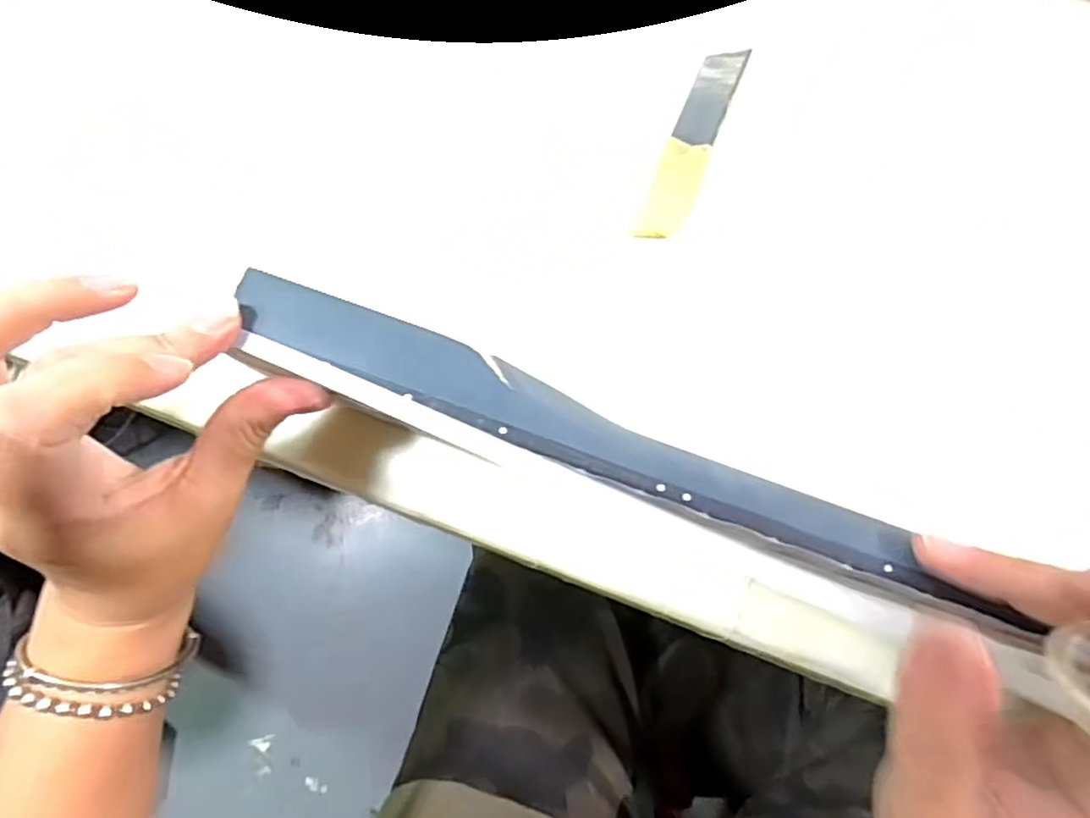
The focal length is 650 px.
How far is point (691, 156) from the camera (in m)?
0.268
